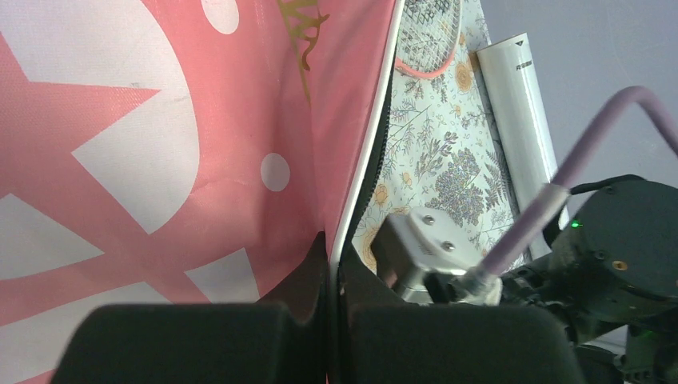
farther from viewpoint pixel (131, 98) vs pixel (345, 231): Pixel (131, 98)
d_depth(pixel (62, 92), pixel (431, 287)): 2.7 cm
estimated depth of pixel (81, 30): 18.3 cm
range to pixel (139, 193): 20.0 cm
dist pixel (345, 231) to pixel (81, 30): 18.7 cm
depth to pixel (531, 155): 51.2 cm
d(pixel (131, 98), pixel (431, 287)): 19.2 cm
